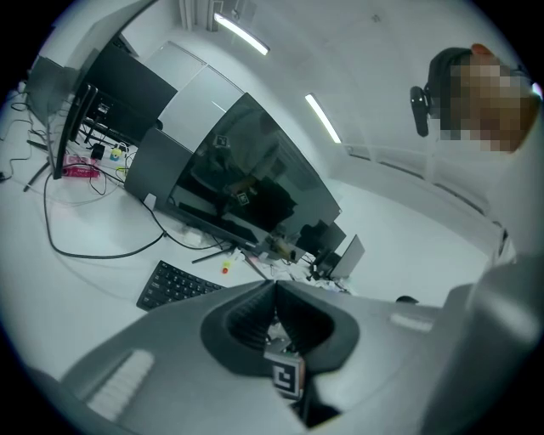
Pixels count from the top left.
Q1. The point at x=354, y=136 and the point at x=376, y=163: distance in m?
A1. 0.96 m

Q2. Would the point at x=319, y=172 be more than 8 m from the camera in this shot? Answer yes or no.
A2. no

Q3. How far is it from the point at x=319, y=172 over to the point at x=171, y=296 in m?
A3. 3.86 m

